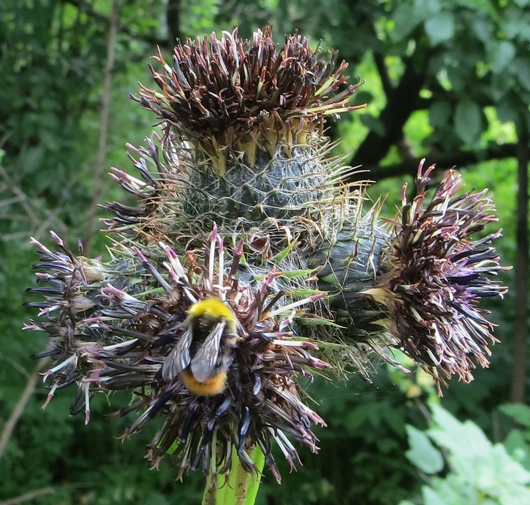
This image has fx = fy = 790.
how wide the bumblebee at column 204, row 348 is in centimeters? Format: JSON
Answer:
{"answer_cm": 0.8}
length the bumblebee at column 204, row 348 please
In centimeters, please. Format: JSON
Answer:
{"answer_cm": 1.4}
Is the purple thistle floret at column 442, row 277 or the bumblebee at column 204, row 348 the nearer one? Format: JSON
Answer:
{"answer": "bumblebee"}
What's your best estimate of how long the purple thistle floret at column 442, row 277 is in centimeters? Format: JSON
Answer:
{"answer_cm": 4.1}
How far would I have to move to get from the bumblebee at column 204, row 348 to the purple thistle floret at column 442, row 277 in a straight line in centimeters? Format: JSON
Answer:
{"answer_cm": 4.8}
